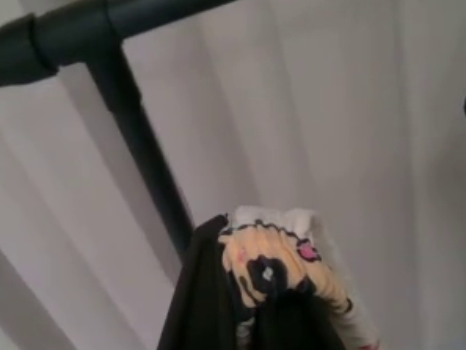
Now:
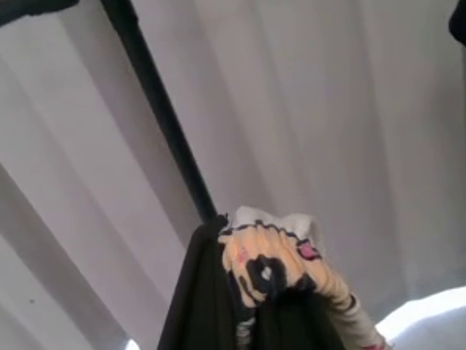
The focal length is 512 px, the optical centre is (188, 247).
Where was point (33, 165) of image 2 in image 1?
[10, 210]
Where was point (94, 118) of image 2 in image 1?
[82, 163]
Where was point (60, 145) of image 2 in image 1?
[41, 190]
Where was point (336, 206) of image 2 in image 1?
[349, 266]
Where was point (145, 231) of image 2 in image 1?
[134, 283]
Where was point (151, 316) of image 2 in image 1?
out of view
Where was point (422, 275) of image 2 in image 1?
[436, 337]
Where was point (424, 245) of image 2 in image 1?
[440, 308]
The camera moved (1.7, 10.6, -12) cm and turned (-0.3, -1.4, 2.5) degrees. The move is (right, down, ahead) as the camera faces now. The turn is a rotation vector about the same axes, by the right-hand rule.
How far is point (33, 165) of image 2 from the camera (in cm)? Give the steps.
In image 1: (10, 210)
Lens distortion: small
Corrected for the turn = (10, 210) rotated by (0.3, 1.4, -2.5) degrees = (22, 215)
Disparity in y = 215 - 165 = 50 px
Pixels from centre = 215 - 247 = -32 px
Depth = (focal length · move down - pixels from centre · move ahead) / disparity = (512 · 10.6 - (-32) · (-12)) / 50 = (5427.2 - 384) / 50 = 5043.2 / 50 = 100.9 cm
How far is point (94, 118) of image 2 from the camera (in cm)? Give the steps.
In image 1: (82, 163)
Lens distortion: small
Corrected for the turn = (82, 163) rotated by (0.3, 1.4, -2.5) degrees = (91, 165)
Disparity in y = 165 - 118 = 47 px
Pixels from centre = 165 - 247 = -82 px
Depth = (focal length · move down - pixels from centre · move ahead) / disparity = (512 · 10.6 - (-82) · (-12)) / 47 = (5427.2 - 984) / 47 = 4443.2 / 47 = 94.5 cm
